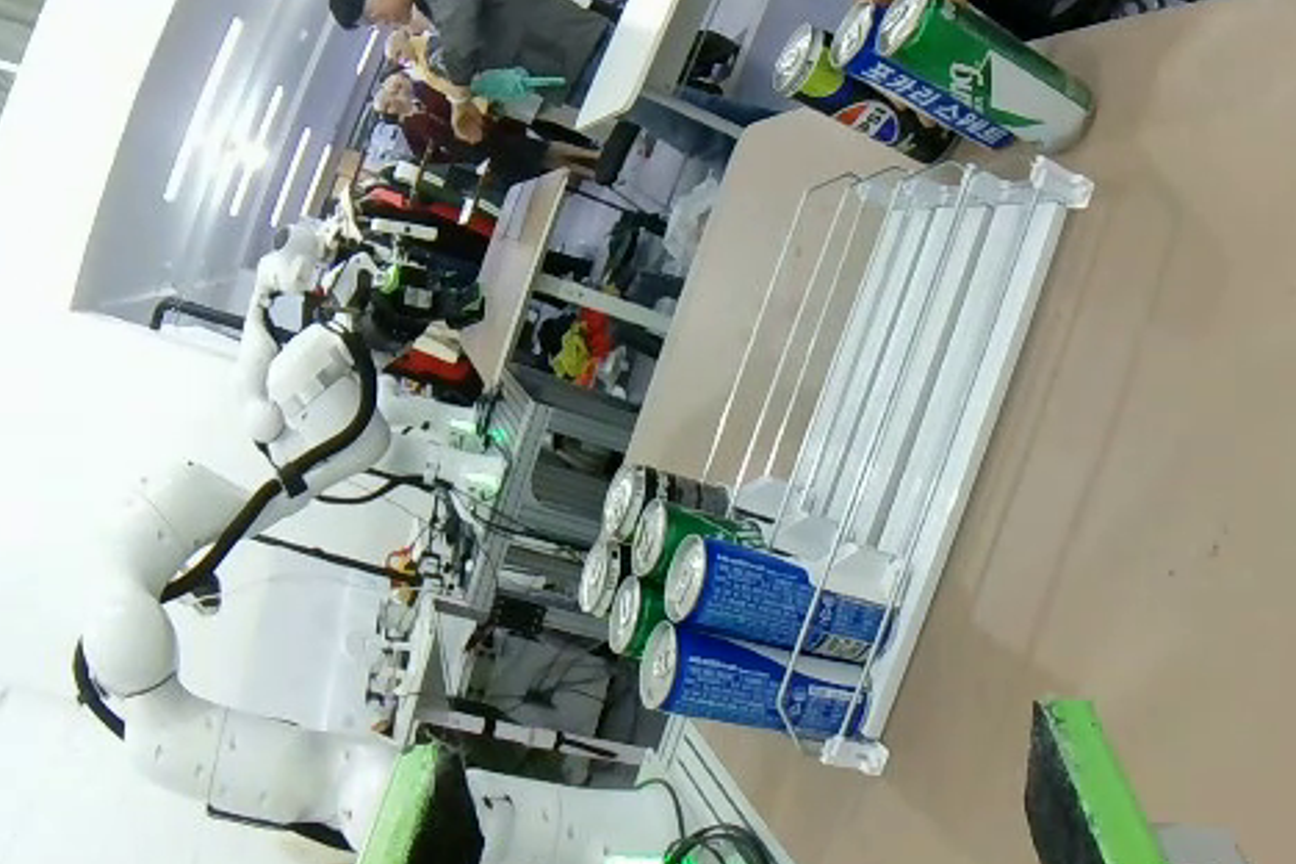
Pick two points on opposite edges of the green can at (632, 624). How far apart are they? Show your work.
Actual span ≈ 4.9 cm
Endpoints: (619, 655), (649, 586)
Span in pixels = √((649 − 619)² + (655 − 586)²) = 75 px
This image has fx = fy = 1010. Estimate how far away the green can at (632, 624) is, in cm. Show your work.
Depth = focal length × actual span ÷ span in pixels = 1010 × 4.9 ÷ 75 = 66.0 cm
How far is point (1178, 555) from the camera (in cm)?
43.7
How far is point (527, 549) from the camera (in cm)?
288.6
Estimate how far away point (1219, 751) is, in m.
0.386
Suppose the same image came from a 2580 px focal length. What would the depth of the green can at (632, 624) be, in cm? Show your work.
Depth = focal length × actual span ÷ span in pixels = 2580 × 4.9 ÷ 75 = 168.6 cm
